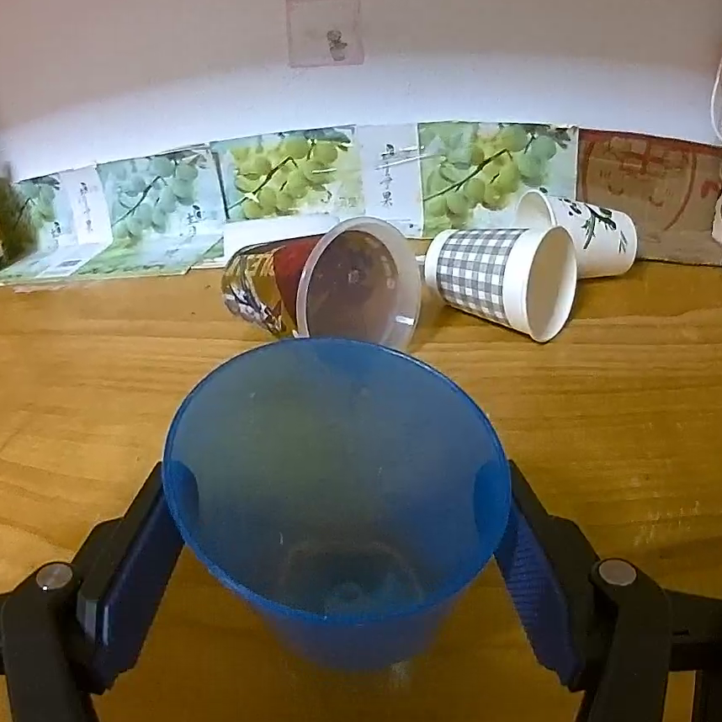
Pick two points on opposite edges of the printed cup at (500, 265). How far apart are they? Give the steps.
Physical span ~ 5.8 cm
Edges: (499, 229), (502, 324)
Span in the image = sqrt((502 - 499)**2 + (324 - 229)**2) = 95 px
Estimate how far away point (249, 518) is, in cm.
13.2
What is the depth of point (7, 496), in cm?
22.8
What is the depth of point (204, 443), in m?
0.113
